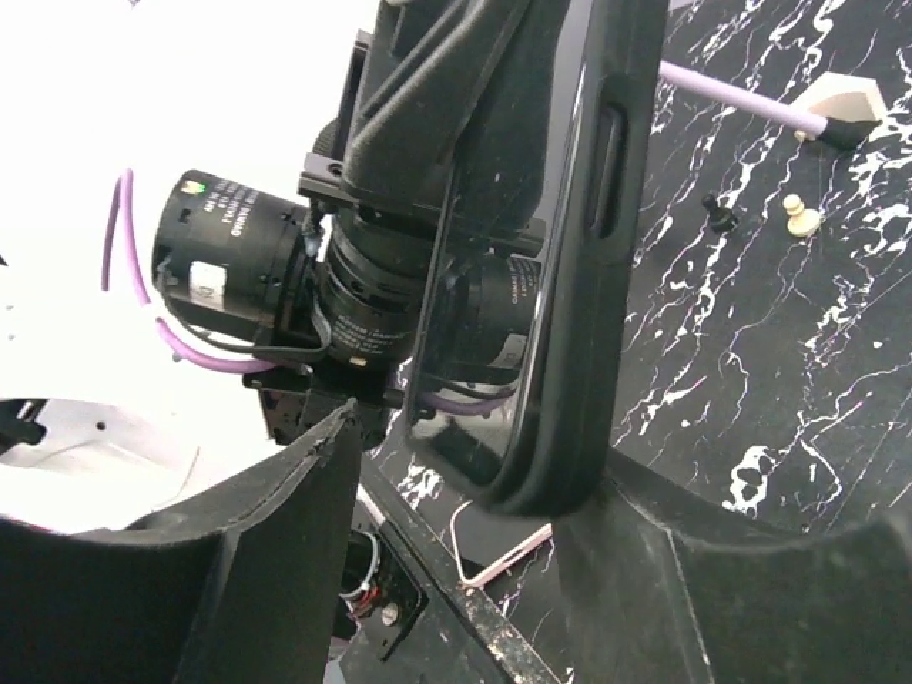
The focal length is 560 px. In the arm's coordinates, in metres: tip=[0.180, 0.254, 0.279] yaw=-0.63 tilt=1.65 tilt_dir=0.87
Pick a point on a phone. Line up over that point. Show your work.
Phone: pixel (489, 542)
Going straight down, the gripper lands at: (818, 661)
Offset right in the picture ≈ -0.210 m
Offset up in the picture ≈ 0.139 m
Picture right, in the arm's axes = (cos(yaw), sin(yaw)) = (cos(-0.63), sin(-0.63)) = (0.808, -0.589)
Picture up, in the arm's axes = (-sin(yaw), cos(yaw)) = (0.589, 0.808)
Move = offset right · picture right + offset up · picture up = -0.210 · (0.808, -0.589) + 0.139 · (0.589, 0.808) = (-0.088, 0.236) m
Target = tip + move = (0.180, 0.254) + (-0.088, 0.236) = (0.092, 0.490) m
Distance to move = √((-0.088)² + 0.236²) = 0.252 m
Lined up already (within 0.02 m)? 0.252 ≥ 0.02, so no
